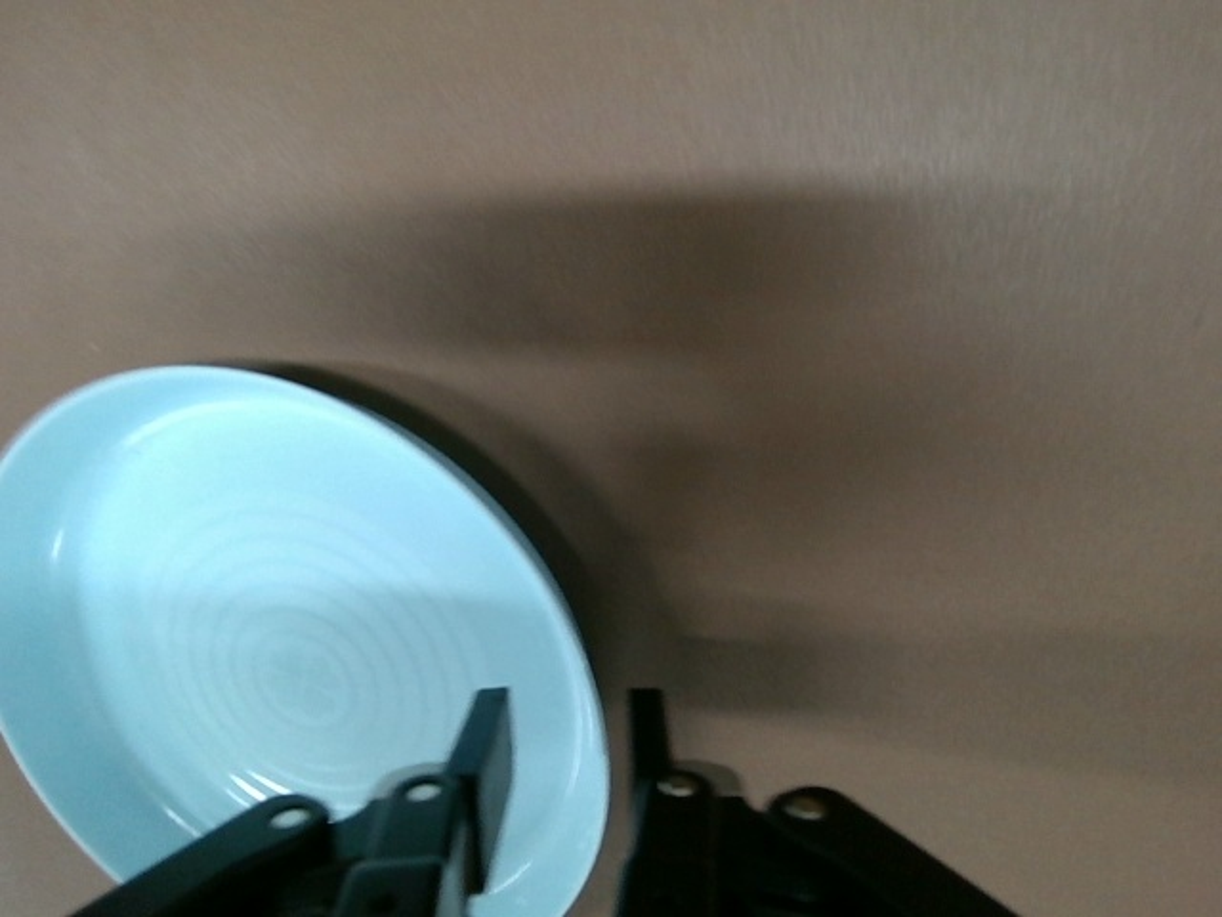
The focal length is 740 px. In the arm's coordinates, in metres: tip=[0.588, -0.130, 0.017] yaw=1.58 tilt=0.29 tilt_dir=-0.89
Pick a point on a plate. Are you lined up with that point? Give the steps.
Plate: pixel (264, 597)
Spot straight below the gripper: (583, 693)
Error right in the picture ≈ -0.095 m
Error up in the picture ≈ 0.011 m
Picture right, in the arm's axes = (cos(yaw), sin(yaw)) = (cos(1.58), sin(1.58)) = (-0.009, 1.000)
Picture up, in the arm's axes = (-sin(yaw), cos(yaw)) = (-1.000, -0.009)
Move = error right × picture right + error up × picture up = -0.095 × (-0.009, 1.000) + 0.011 × (-1.000, -0.009) = (-0.010, -0.095) m
Goal = tip + move = (0.588, -0.130) + (-0.010, -0.095) = (0.578, -0.225) m
Length of the move = √((-0.010)² + (-0.095)²) = 0.096 m
Lined up (within 0.02 m)? 0.096 ≥ 0.02, so no
